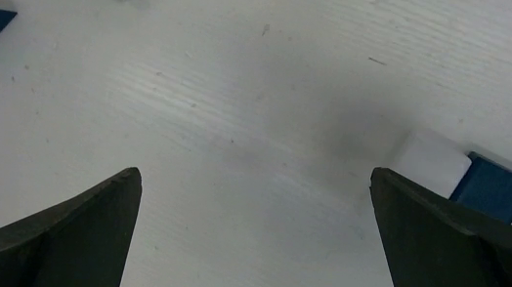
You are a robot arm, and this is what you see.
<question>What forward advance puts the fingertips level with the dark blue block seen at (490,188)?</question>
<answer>Close to 9 millimeters.</answer>
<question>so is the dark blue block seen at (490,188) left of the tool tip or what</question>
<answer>no</answer>
